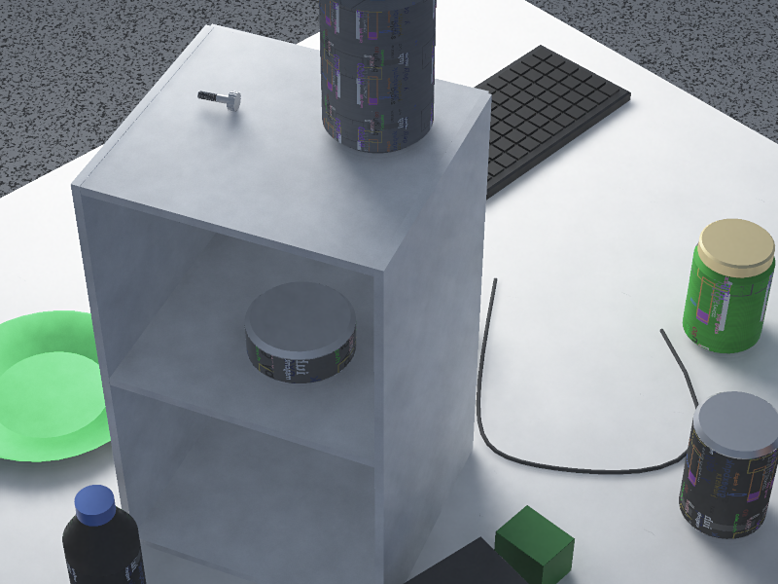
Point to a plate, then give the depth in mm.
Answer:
(50,387), 1585 mm

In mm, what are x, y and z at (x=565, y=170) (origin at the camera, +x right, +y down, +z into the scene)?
(184, -126, 1822)

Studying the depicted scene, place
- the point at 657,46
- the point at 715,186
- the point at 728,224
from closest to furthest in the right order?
the point at 728,224, the point at 715,186, the point at 657,46

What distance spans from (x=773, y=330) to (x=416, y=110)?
58.4 cm

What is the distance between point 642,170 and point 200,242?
0.583 m

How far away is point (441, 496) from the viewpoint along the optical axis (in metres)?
1.470

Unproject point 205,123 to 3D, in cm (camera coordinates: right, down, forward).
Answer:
(-13.1, -12.1, 125.0)

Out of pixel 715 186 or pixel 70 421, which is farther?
pixel 715 186

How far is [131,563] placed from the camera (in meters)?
1.341

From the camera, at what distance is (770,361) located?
63.70 inches

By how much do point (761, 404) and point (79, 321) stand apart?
632mm

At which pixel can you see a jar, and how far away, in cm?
(729, 285), 156.0 cm

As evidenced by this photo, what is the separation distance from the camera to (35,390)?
1.582 metres

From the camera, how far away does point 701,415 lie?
55.84 inches

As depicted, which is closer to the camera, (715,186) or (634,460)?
(634,460)

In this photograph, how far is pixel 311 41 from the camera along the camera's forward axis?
6.533 ft

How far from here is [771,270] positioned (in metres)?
1.571

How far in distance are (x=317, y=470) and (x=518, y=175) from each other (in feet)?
1.479

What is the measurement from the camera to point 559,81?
1.910 meters
